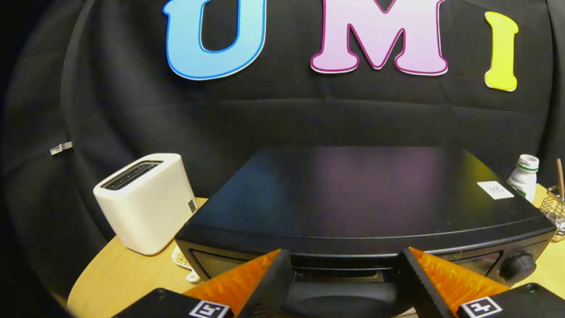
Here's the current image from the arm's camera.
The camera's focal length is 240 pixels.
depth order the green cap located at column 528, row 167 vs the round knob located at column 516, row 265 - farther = the green cap
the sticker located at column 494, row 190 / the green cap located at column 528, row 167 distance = 17.0 centimeters
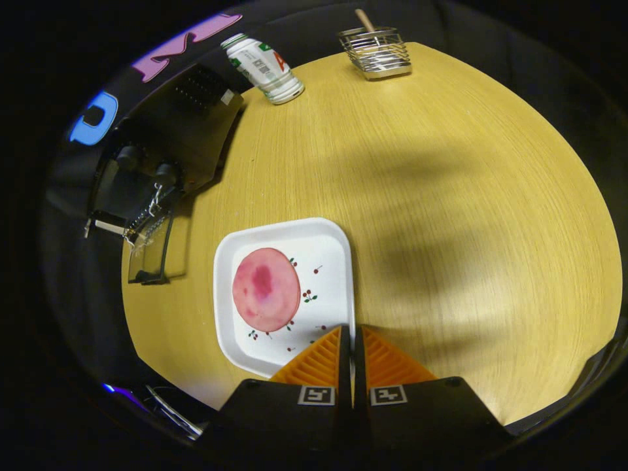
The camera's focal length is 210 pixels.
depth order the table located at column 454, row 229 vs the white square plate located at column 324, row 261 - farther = the white square plate
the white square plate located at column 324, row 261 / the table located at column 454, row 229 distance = 11.2 centimeters
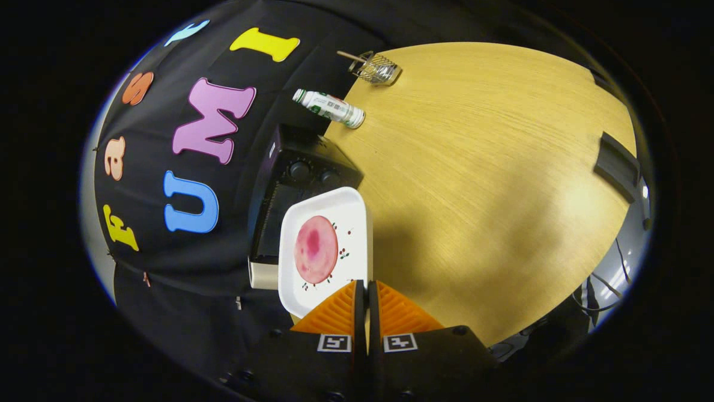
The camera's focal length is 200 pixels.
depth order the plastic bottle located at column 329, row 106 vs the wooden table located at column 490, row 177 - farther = the plastic bottle
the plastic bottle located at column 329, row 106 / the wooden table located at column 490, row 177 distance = 39.3 centimeters
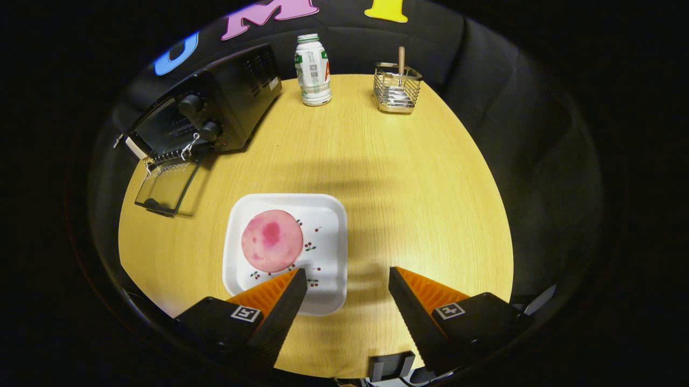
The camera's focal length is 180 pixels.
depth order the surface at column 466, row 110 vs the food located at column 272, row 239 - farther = the surface at column 466, row 110
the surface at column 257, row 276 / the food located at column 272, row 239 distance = 6.1 centimeters
